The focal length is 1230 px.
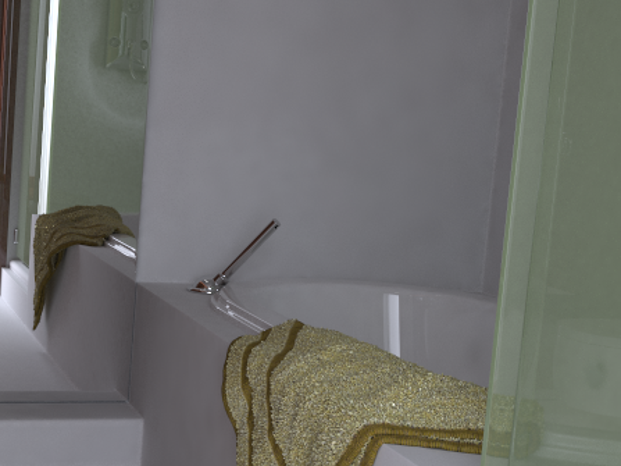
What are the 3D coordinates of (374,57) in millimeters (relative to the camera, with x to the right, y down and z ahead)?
(176, -484, 3435)

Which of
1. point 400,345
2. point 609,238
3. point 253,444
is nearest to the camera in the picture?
point 609,238

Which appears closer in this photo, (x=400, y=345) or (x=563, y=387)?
(x=563, y=387)

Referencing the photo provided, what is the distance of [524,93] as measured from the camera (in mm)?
1567

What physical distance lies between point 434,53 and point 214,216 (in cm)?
78

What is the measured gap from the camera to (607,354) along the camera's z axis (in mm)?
1432

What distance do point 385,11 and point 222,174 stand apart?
64cm

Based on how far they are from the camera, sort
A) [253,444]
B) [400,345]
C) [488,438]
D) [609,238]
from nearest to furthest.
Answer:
[609,238] < [488,438] < [253,444] < [400,345]

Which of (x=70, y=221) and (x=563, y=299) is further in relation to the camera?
(x=70, y=221)

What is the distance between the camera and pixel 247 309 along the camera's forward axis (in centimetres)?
275

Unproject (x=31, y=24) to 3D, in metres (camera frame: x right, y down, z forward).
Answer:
(-0.69, -0.52, 3.06)

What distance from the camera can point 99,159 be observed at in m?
3.16

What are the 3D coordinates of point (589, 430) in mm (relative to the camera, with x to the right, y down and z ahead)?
(329, 233, 1457)

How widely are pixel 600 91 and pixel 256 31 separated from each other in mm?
1929

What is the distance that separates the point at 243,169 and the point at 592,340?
1.96 meters

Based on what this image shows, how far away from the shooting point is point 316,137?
11.1 ft

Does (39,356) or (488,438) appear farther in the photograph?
(39,356)

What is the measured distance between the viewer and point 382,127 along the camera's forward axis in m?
3.47

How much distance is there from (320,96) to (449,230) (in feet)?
1.84

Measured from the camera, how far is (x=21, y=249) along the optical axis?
3.11 meters

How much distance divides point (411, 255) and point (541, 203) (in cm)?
198

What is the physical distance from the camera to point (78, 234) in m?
3.16

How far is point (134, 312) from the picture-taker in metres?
3.25
